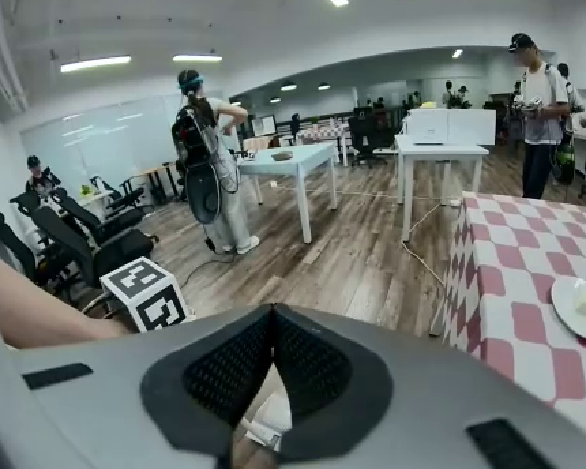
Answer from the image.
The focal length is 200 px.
The spot at pixel [349, 190] or the spot at pixel [192, 131]: which one is farther away from the camera? Answer in a sentence.
=> I'd go with the spot at pixel [349, 190].
The spot at pixel [210, 153] or the spot at pixel [440, 237]: which one is farther away from the camera? Answer in a sentence.
=> I'd go with the spot at pixel [440, 237].
Work out how far the spot at pixel [337, 32] is from the camera's viewpoint. No need to be exact. Answer in a sentence.
=> I'd estimate 2.8 metres.
Guess how far the spot at pixel [369, 143] is from the lens. No need to be exact. Tell me briefly.
=> Somewhere near 3.2 metres.
i need the depth for the spot at pixel [116, 81]
No need to be exact. Answer in a sentence.
=> It's 2.6 metres away.
